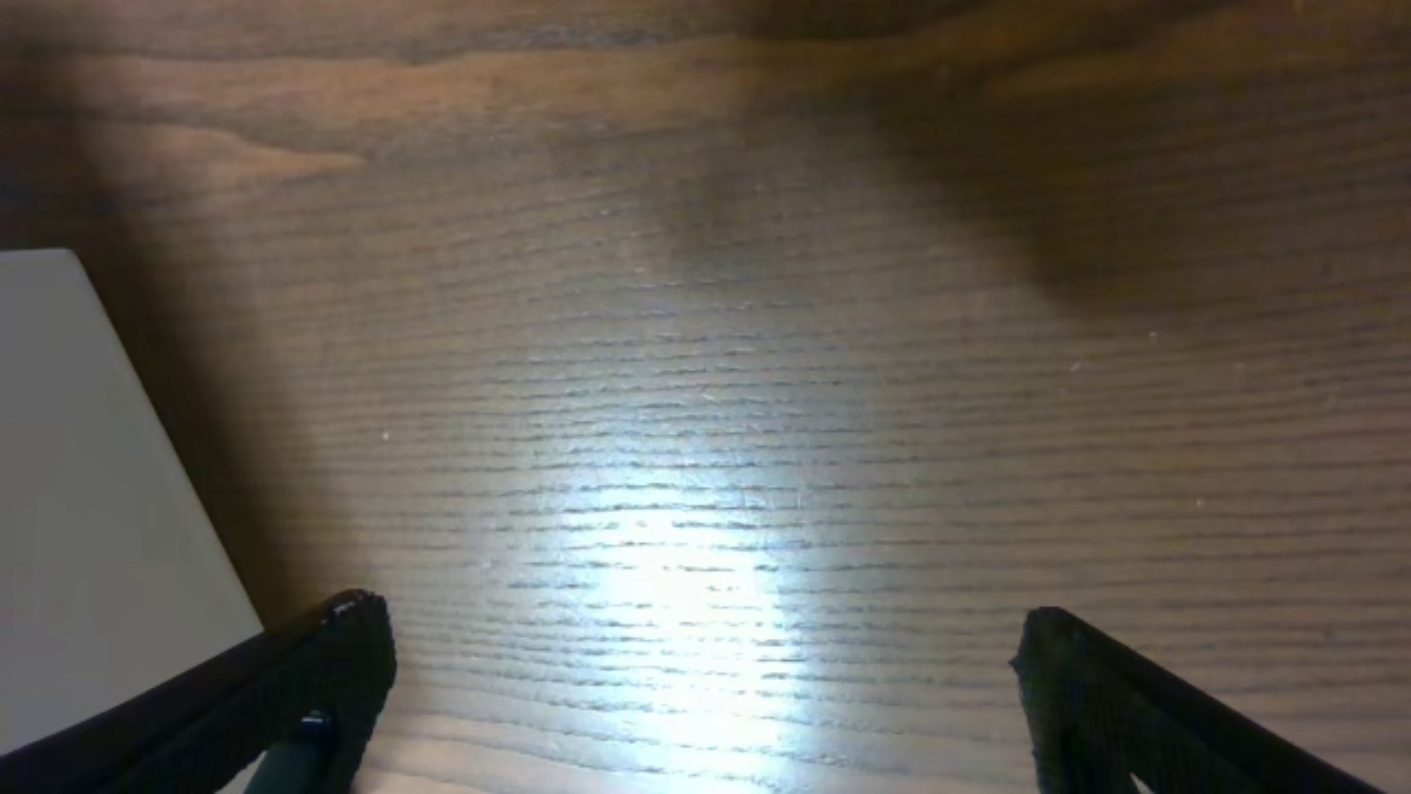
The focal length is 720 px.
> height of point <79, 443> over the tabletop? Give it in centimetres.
3.7 cm
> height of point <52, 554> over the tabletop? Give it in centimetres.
5.0 cm
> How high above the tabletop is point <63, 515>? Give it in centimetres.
4.5 cm
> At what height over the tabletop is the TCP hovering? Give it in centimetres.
7.7 cm
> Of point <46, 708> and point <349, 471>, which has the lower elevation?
Point <349, 471>
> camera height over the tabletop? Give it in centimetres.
15.8 cm
